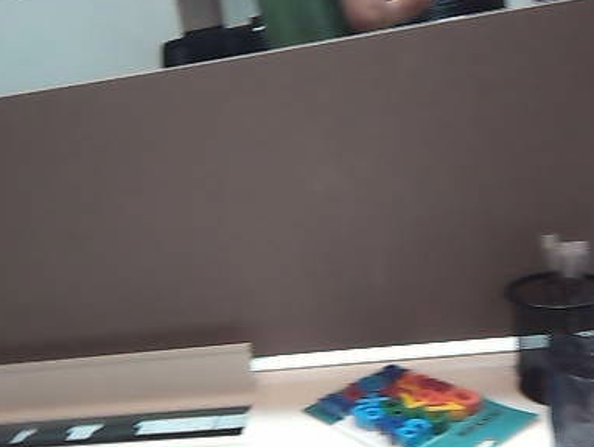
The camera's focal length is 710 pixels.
> Farther one, pixel (350, 27) or pixel (94, 387)?
Pixel (350, 27)
> Less than 100 centimetres from the camera: is that where pixel (476, 382) is?
Yes
> Which one's nearer, pixel (341, 130) or pixel (103, 75)?
Pixel (341, 130)
> Say how far pixel (476, 382) is from pixel (103, 75). Round it. Say it as you would aloud.
One hundred ninety-one centimetres
> Estimate depth: pixel (151, 168). Round it. Say it as you would aloud.
Seventy-three centimetres
> How far into the scene is pixel (2, 21), counting from the camera? Round it. Say it as you would aloud.
Two hundred nine centimetres
> Roughly how far is pixel (341, 130) from pixel (94, 387) in the actual scene? Round it. Say it as you would aloud.
Thirty-nine centimetres
